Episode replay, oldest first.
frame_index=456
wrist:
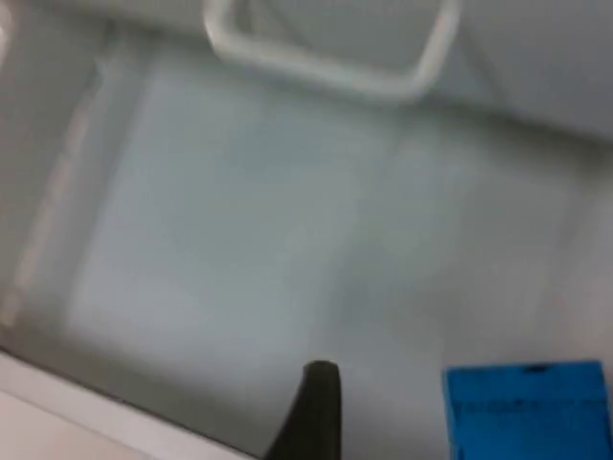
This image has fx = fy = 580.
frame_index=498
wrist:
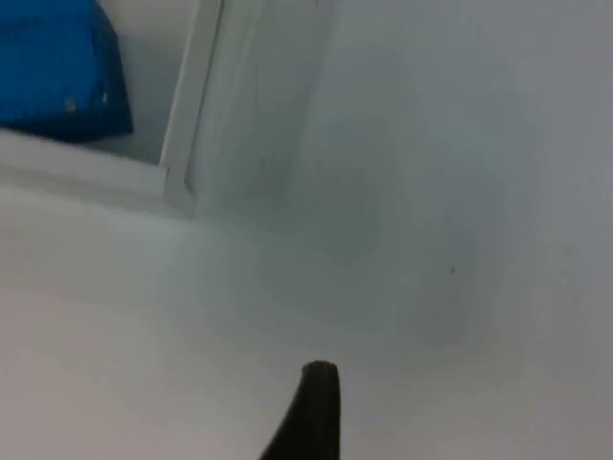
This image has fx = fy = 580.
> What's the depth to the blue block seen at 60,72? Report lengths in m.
about 0.250 meters
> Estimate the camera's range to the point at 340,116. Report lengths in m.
about 0.323 meters
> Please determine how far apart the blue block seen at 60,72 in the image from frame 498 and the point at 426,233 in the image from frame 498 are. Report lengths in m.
about 0.192 meters
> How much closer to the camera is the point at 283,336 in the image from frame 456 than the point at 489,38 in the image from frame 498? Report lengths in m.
0.055 meters
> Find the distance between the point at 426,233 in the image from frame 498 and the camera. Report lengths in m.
about 0.313 meters
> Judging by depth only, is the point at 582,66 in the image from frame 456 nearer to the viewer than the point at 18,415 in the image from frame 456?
yes
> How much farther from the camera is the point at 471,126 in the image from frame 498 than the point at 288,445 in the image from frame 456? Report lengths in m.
0.241 meters
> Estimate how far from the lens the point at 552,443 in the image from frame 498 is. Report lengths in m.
about 0.296 meters
